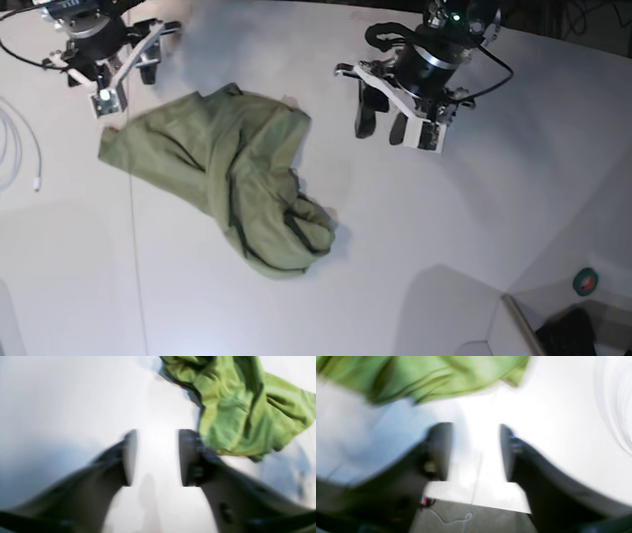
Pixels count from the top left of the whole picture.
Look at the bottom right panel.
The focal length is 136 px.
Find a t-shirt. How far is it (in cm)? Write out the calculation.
Location: (427, 375)
Edge pixels: (331, 380), (521, 380)
Size in pixels = 521 − 331 = 190 px
Real size ≈ 24.0 cm
Distance from the camera = focal length × real size ÷ size in pixels = 136 × 24.0 ÷ 190 = 17.2 cm
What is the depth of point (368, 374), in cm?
16.5
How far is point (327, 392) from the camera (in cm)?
16.2
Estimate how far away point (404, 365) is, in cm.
16.8
